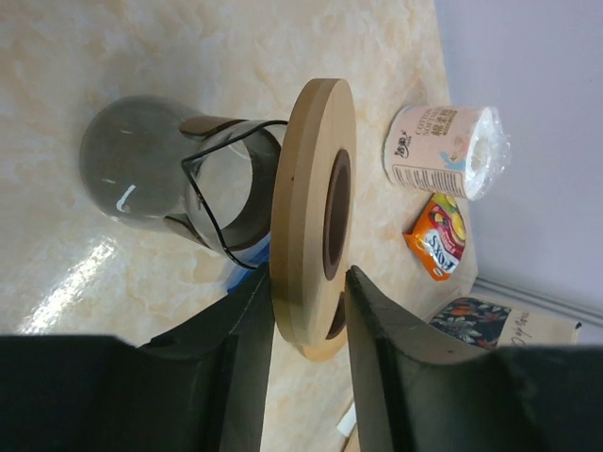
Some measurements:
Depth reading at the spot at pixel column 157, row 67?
24.5 cm.
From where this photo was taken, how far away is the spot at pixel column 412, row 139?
Close to 45.4 cm.
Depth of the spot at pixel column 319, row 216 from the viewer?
It's about 13.8 cm away.
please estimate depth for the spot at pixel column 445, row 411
The spot at pixel column 445, row 411 sits about 4.8 cm away.
